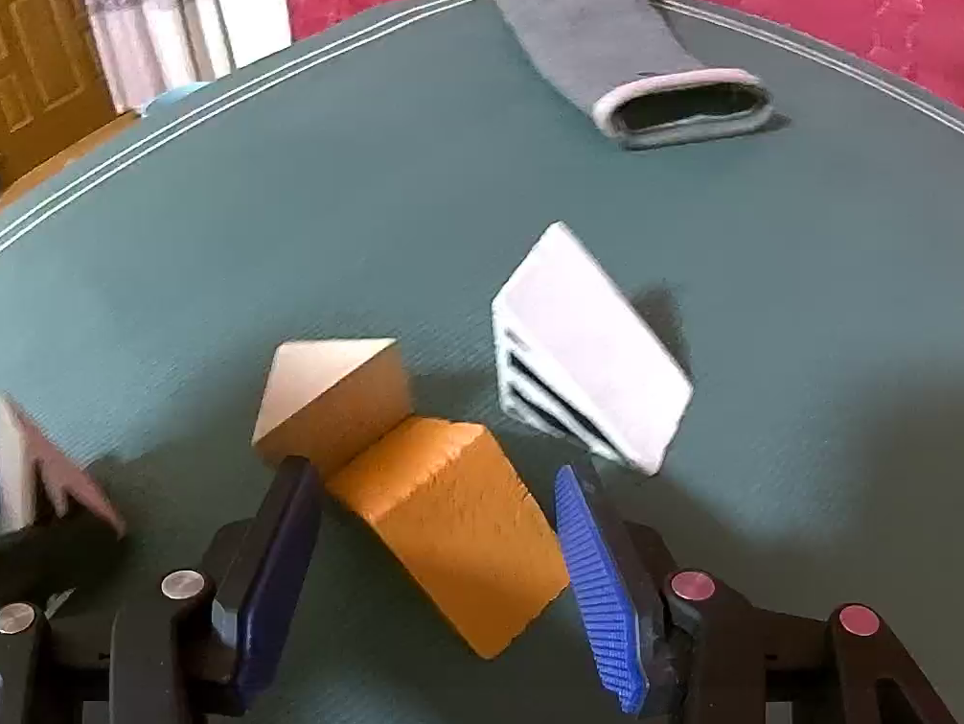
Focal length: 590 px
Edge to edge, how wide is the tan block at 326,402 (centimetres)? 3.4 centimetres
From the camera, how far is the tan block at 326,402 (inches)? 4.7 inches
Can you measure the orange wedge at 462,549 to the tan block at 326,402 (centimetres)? 4.0 centimetres
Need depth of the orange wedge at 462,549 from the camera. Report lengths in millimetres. 108 millimetres
